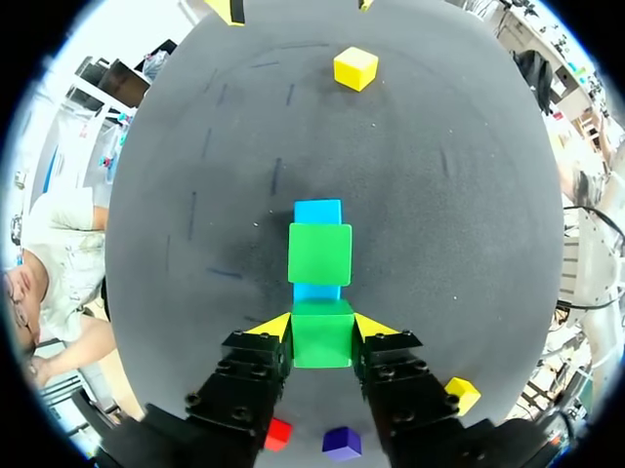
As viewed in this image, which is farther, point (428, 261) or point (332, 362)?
point (428, 261)

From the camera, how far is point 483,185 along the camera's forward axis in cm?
14.5

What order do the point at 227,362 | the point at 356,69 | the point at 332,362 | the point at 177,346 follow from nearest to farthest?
the point at 227,362, the point at 332,362, the point at 356,69, the point at 177,346

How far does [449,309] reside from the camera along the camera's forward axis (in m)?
0.14

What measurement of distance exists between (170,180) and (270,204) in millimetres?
129

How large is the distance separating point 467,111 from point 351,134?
0.461ft

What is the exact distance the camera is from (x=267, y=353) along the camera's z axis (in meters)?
0.06

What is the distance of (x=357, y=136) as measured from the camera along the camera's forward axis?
0.515 feet

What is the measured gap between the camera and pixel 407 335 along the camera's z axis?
71 mm

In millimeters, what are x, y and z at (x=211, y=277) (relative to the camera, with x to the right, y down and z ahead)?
(-100, 35, 165)

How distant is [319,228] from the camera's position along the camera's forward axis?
98mm

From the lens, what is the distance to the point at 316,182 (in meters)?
0.16

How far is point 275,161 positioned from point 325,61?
5.32 inches

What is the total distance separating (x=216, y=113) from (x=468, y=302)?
0.31 metres

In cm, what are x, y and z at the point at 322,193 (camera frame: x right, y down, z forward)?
(0.1, -3.5, 15.8)

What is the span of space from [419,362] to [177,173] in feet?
0.83

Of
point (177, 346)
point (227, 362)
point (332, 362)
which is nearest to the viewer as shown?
point (227, 362)

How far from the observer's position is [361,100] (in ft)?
0.52

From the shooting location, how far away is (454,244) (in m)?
0.15

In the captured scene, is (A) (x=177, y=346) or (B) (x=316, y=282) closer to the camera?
(B) (x=316, y=282)

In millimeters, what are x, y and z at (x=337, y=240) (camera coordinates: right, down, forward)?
(7, 1, 97)

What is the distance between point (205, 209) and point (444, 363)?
26.8 centimetres

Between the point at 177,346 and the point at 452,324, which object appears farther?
the point at 177,346
